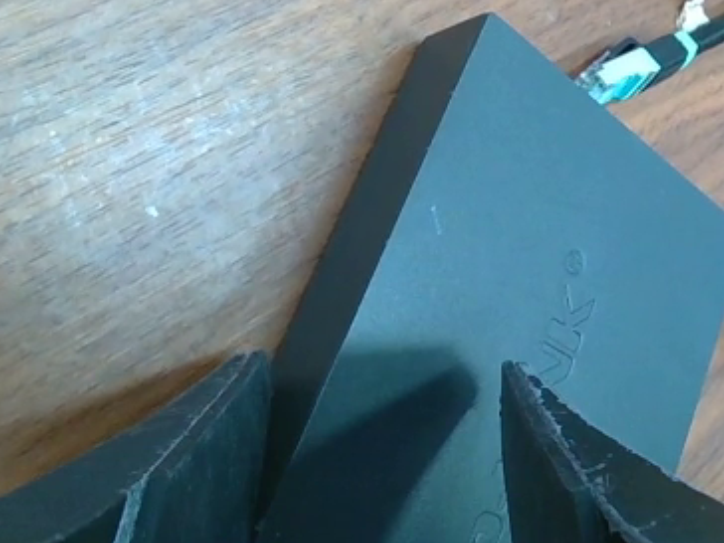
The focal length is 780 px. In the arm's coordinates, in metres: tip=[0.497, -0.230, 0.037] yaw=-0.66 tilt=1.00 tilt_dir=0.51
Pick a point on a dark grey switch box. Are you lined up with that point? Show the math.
Dark grey switch box: at (514, 227)
Going straight down, the gripper lands at: (383, 376)
Error right in the picture ≈ 0.029 m
Error up in the picture ≈ 0.030 m
Picture right, in the arm's axes = (cos(yaw), sin(yaw)) = (cos(-0.66), sin(-0.66)) = (0.790, -0.613)
Picture up, in the arm's axes = (-sin(yaw), cos(yaw)) = (0.613, 0.790)
Move = error right * picture right + error up * picture up = 0.029 * (0.790, -0.613) + 0.030 * (0.613, 0.790) = (0.041, 0.006) m
New position = tip + move = (0.497, -0.230) + (0.041, 0.006) = (0.538, -0.224) m
Distance to move = sqrt(0.041^2 + 0.006^2) = 0.041 m
Lined up (within 0.02 m)? 0.041 >= 0.02, so no
